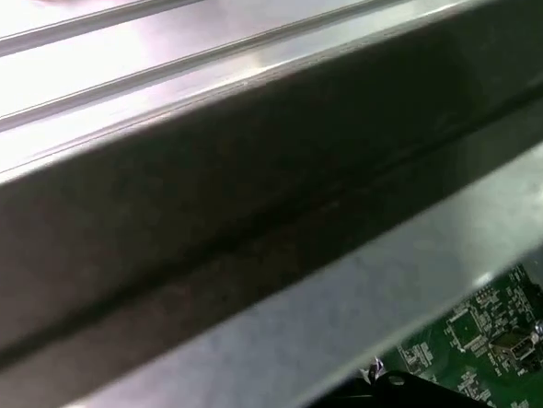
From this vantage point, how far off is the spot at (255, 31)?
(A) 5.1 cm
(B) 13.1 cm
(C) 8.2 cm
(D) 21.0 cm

(D)

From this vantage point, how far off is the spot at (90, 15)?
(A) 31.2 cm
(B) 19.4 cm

(B)

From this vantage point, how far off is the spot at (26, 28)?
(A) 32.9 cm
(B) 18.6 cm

(B)

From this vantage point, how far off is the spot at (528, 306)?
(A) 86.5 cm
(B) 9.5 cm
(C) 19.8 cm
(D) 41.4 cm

(C)

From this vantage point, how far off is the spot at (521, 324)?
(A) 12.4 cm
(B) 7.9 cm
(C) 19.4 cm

(C)

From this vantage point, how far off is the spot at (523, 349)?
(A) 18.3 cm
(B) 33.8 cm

(A)

